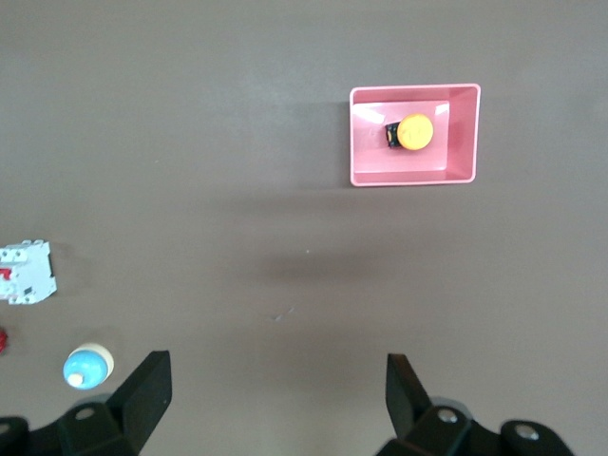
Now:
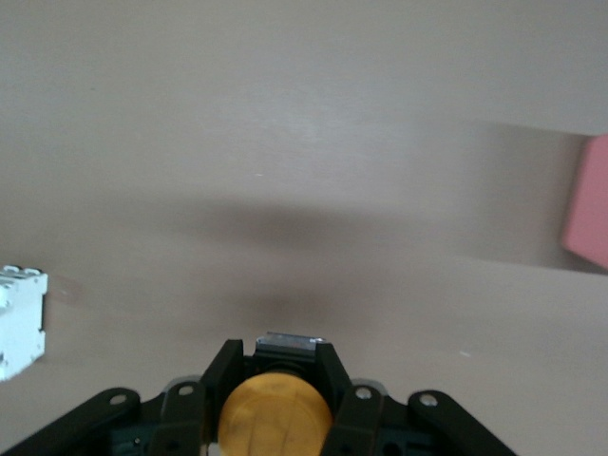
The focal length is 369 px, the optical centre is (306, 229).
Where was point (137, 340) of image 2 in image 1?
[108, 274]
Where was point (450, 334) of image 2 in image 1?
[295, 241]
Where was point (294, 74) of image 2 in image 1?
[162, 98]
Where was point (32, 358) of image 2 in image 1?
[50, 293]
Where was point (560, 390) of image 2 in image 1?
[374, 266]
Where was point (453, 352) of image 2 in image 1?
[299, 252]
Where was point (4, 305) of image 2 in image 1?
[25, 260]
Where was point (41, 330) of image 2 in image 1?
[51, 276]
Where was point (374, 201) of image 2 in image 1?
[228, 166]
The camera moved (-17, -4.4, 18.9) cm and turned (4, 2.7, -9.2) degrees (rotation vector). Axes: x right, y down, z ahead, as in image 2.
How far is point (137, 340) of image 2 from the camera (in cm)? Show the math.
Same point in image 1: (108, 274)
Lens distortion: small
Corrected for the turn = (108, 274) rotated by (-4, -2.7, 9.2) degrees = (76, 267)
Parallax in y = 267 - 340 = -73 px
Pixels from centre = 267 - 229 = 38 px
Depth = (focal length * move down - pixels from centre * move ahead) / parallax = (369 * (-4.4) - 38 * 18.9) / (-73) = (-1623.6 - 718.2) / (-73) = -2341.8 / (-73) = 32.1 cm
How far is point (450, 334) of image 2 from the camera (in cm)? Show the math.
Same point in image 1: (295, 241)
Lens distortion: small
Corrected for the turn = (295, 241) rotated by (-4, -2.7, 9.2) degrees = (274, 264)
Parallax in x = 274 - 450 = -176 px
Pixels from centre = 274 - 306 = -32 px
Depth = (focal length * move right - pixels from centre * move ahead) / parallax = (369 * (-17) - (-32) * 18.9) / (-176) = (-6273 - (-604.8)) / (-176) = -5668.2 / (-176) = 32.2 cm
